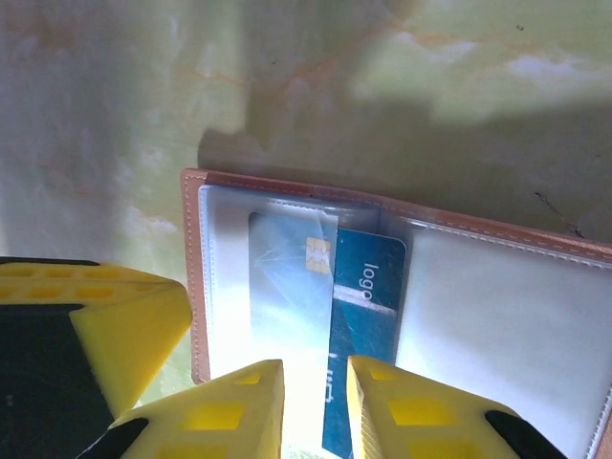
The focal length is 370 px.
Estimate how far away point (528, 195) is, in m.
0.096
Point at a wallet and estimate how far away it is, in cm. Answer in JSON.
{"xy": [504, 320], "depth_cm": 9.2}
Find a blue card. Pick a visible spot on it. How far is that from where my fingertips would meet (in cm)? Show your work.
Where the fingertips would meet: pixel (315, 375), depth ≈ 9.3 cm
Blue card: pixel (370, 260), depth ≈ 10.8 cm
Forward = object depth - fingertip depth = 10.8 - 9.3 = 1.5 cm
Right of the fingertips ≈ 1.6 cm
Down from the fingertips ≈ -2.8 cm
Total distance = √(forward² + right² + down²) = √(1.5² + 1.6² + (-2.8)²) = 3.6 cm
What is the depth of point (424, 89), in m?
0.102
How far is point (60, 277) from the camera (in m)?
0.117
